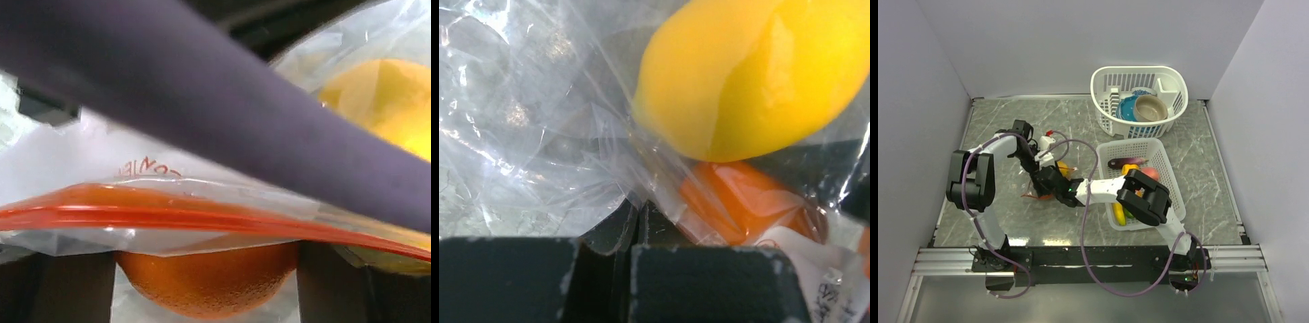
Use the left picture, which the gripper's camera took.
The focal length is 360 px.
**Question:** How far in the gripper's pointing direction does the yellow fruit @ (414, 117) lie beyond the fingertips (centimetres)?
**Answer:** 0.6 cm.

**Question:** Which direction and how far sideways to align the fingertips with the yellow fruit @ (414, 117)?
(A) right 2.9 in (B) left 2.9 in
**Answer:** (A) right 2.9 in

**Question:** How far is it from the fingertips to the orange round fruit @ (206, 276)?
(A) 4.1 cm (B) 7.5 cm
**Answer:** (A) 4.1 cm

